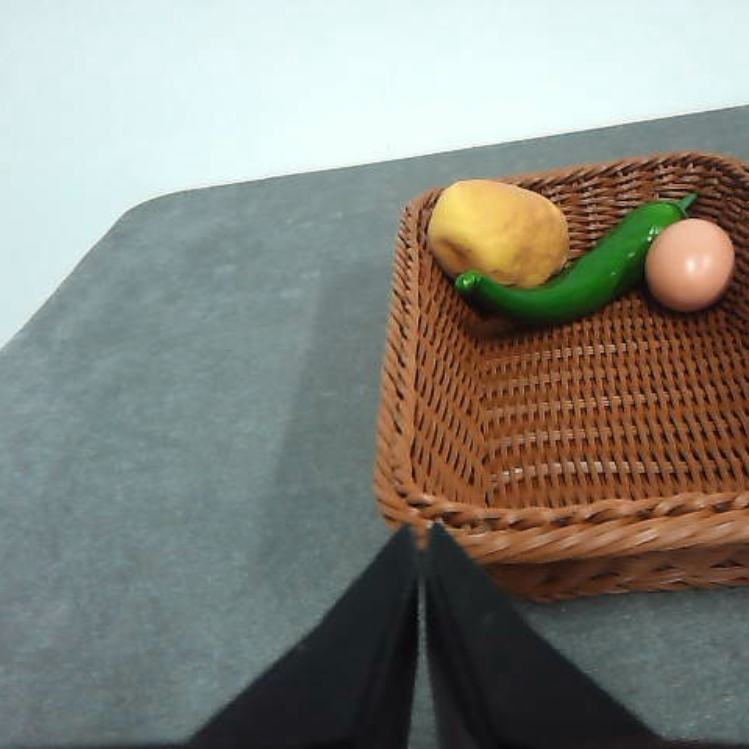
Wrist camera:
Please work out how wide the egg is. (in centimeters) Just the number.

4.3

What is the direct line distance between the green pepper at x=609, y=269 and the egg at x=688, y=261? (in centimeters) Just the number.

4.3

